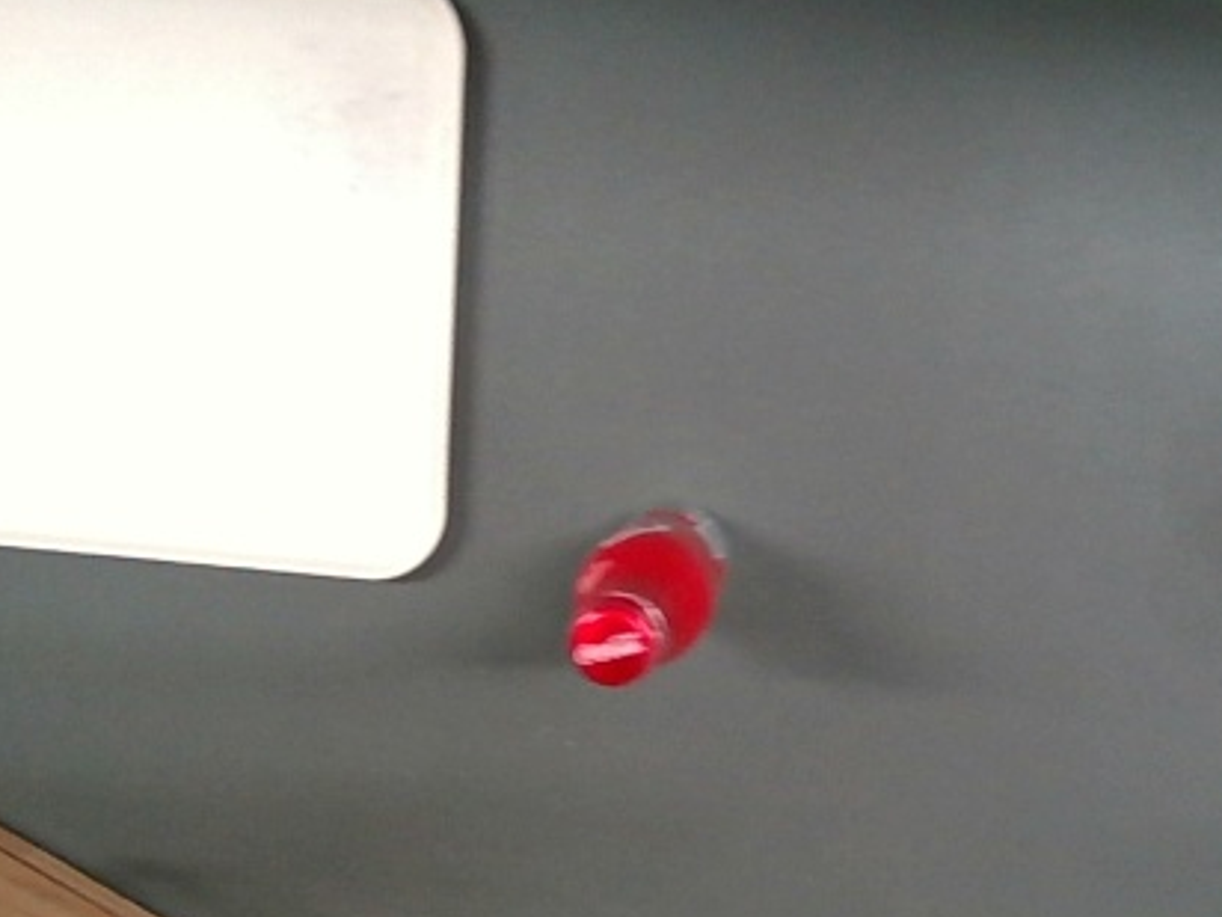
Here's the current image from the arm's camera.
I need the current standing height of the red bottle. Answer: Its top is 0.185 meters up.
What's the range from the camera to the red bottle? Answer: It's about 0.387 meters away.
